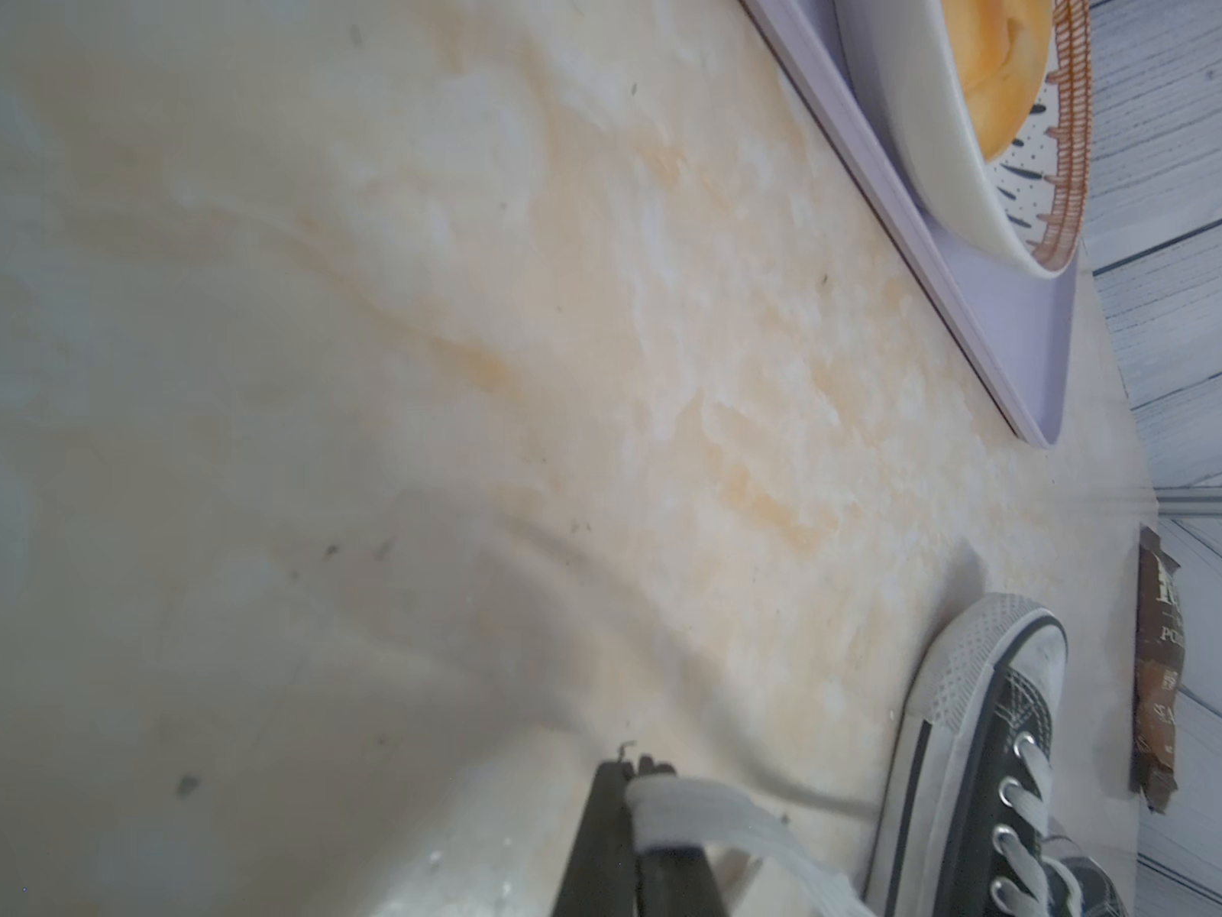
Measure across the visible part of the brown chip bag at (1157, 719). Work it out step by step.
Physical size ≈ 27.0 cm
Endpoints: (1154, 810), (1163, 553)
Size in the image = sqrt((1163 - 1154)^2 + (810 - 553)^2) = 257 px
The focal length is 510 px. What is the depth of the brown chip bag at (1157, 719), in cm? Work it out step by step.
Distance from the camera = focal length * physical size / size in the image = 510 * 27.0 / 257 = 53.6 cm
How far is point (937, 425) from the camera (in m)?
0.232
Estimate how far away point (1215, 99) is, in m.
0.329
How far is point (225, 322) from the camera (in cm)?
7.4
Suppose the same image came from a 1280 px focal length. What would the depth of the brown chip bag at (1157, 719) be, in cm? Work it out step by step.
Distance from the camera = focal length * physical size / size in the image = 1280 * 27.0 / 257 = 134.5 cm
